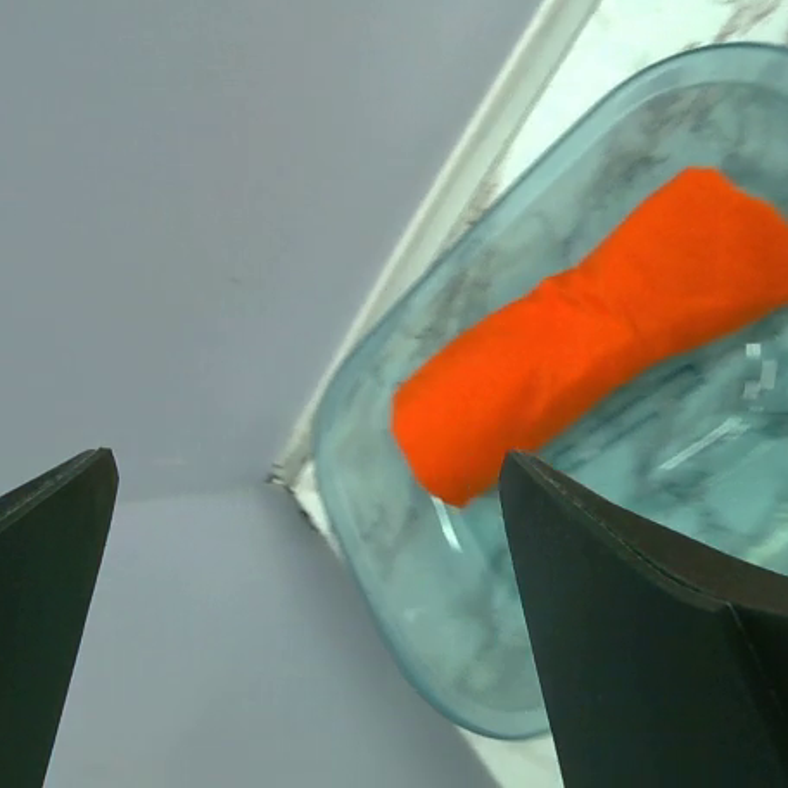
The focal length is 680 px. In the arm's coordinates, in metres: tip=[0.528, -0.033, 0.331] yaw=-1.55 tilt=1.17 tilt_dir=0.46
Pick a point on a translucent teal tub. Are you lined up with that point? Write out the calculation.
Translucent teal tub: at (749, 443)
Where the gripper would land if it went straight down: (725, 457)
Error right in the image ≈ 0.012 m
Error up in the image ≈ 0.008 m
Image right, in the arm's axes = (cos(yaw), sin(yaw)) = (cos(-1.55), sin(-1.55)) = (0.021, -1.000)
Image up, in the arm's axes = (-sin(yaw), cos(yaw)) = (1.000, 0.021)
Move = error right × image right + error up × image up = 0.012 × (0.021, -1.000) + 0.008 × (1.000, 0.021) = (0.008, -0.012) m
Goal = tip + move = (0.528, -0.033) + (0.008, -0.012) = (0.536, -0.045) m
Length of the move = √(0.008² + (-0.012)²) = 0.014 m
Lined up (within 0.02 m)? 0.014 < 0.02, so yes
